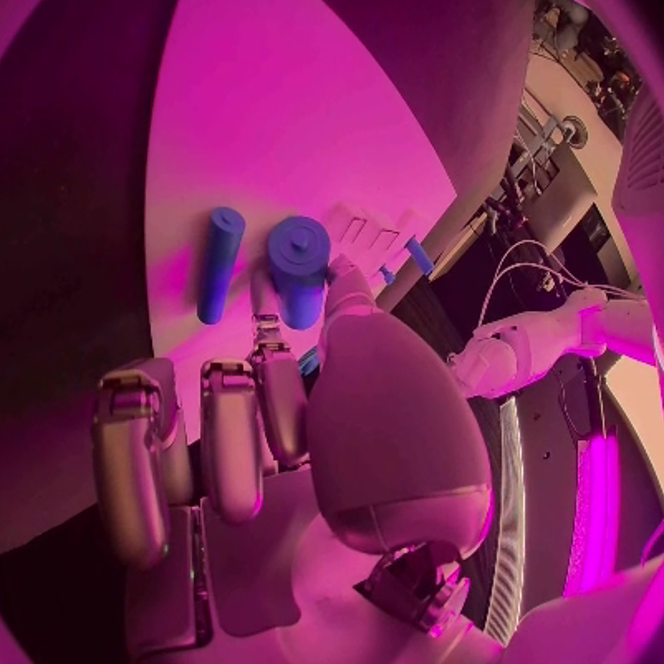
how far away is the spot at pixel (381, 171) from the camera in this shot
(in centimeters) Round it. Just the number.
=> 14
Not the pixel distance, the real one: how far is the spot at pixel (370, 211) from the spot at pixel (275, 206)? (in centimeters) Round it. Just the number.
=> 9
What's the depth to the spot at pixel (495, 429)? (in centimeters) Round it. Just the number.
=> 238
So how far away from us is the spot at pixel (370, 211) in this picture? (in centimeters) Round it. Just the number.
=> 16
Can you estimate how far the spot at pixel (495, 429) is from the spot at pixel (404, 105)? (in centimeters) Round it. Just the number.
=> 329
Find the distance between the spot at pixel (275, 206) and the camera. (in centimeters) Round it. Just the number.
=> 10
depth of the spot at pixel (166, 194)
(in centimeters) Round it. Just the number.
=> 6
